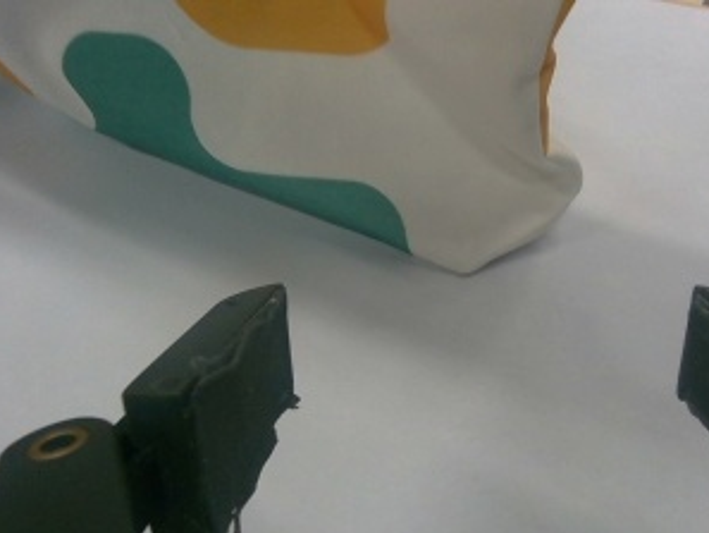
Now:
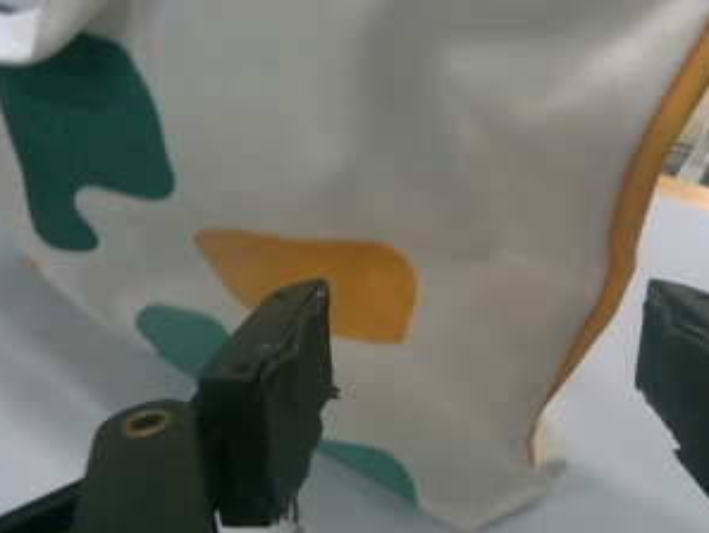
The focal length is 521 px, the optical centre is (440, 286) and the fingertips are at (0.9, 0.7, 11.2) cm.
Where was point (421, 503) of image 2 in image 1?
[411, 244]
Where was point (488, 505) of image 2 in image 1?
[490, 238]
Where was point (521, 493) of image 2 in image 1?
[528, 222]
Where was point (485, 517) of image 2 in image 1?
[487, 253]
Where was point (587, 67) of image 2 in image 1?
out of view
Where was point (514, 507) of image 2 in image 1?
[520, 241]
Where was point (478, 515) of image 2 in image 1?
[478, 251]
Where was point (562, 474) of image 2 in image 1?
[574, 196]
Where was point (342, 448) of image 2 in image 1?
[315, 189]
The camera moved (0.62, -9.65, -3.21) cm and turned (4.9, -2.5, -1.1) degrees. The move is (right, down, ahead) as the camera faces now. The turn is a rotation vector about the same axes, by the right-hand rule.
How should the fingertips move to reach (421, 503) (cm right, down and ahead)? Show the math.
Same point in image 1: (411, 244)
Lens distortion: small
Without the rotation = (411, 244) rotated by (-4.9, 2.5, 1.1) degrees = (434, 288)
Disparity in y = 288 - 503 = -215 px
Pixels from centre = 288 - 286 = 2 px
Depth = (focal length * move down - pixels from centre * move ahead) / disparity = (521 * (-9.65) - 2 * (-3.21)) / (-215) = (-5027.65 - (-6.42)) / (-215) = -5021.23 / (-215) = 23.4 cm
Right of the camera = (x - centre x) * depth / focal length = (421 - 440) * 23.4 / 521 = -0.9 cm
Down from the camera = (y - centre y) * depth / focal length = (503 - 286) * 23.4 / 521 = 9.7 cm
From the fingertips = (right, down, depth) - fingertips = (-0.9, 9.7, 23.4) - (0.9, 0.7, 11.2) = (-1.8, 9.0, 12.2) cm
Between the fingers? no
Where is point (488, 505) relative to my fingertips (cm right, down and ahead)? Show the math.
Same point in image 1: (490, 238)
Lens distortion: small
Without the rotation = (490, 238) rotated by (-4.9, 2.5, 1.1) degrees = (513, 284)
Disparity in y = 284 - 505 = -221 px
Pixels from centre = 284 - 286 = -2 px
Depth = (focal length * move down - pixels from centre * move ahead) / disparity = (521 * (-9.65) - (-2) * (-3.21)) / (-221) = (-5027.65 - 6.42) / (-221) = -5034.07 / (-221) = 22.8 cm
Right of the camera = (x - centre x) * depth / focal length = (488 - 440) * 22.8 / 521 = 2.1 cm
Down from the camera = (y - centre y) * depth / focal length = (505 - 286) * 22.8 / 521 = 9.6 cm
From the fingertips = (right, down, depth) - fingertips = (2.1, 9.6, 22.8) - (0.9, 0.7, 11.2) = (1.2, 8.9, 11.6) cm
Between the fingers? no
